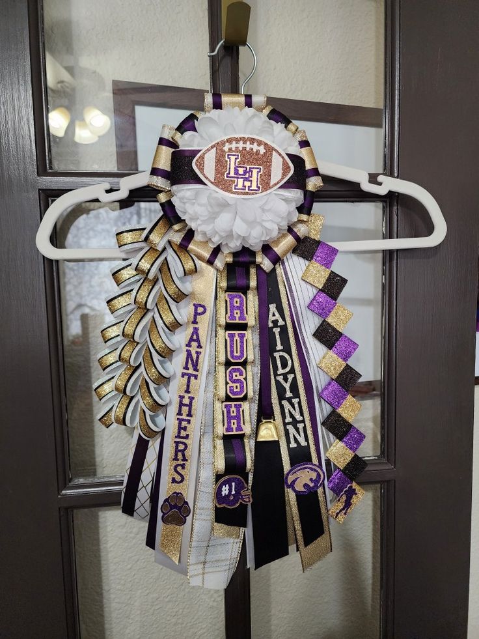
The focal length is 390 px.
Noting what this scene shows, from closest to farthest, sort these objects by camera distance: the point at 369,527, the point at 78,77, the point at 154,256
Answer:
1. the point at 154,256
2. the point at 78,77
3. the point at 369,527

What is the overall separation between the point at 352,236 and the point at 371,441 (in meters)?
0.34

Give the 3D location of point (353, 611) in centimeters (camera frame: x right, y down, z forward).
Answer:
(20, 51, 69)

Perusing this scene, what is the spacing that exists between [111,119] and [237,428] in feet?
1.49

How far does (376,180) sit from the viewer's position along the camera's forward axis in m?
0.58

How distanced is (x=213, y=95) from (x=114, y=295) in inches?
10.3

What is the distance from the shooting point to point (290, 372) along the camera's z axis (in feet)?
1.58

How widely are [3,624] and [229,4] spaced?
89cm

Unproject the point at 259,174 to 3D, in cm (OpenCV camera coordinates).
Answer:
(2, -16, 42)

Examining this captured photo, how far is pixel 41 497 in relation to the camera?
1.84 ft

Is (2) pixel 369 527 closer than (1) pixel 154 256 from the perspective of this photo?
No

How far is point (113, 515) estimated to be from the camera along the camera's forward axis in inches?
24.4

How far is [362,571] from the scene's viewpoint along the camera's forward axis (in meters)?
0.68

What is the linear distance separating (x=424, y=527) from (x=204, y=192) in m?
0.64

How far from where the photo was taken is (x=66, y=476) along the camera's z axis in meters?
0.57

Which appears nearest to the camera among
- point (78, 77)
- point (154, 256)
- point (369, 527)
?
point (154, 256)

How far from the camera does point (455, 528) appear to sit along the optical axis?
66 centimetres

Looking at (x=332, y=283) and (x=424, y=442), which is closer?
(x=332, y=283)

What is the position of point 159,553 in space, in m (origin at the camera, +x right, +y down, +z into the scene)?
(-0.10, 0.29, 0.48)

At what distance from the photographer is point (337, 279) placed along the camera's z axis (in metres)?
0.49

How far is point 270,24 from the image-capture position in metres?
0.58

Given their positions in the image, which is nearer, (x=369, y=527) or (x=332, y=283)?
(x=332, y=283)

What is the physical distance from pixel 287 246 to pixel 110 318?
0.29m
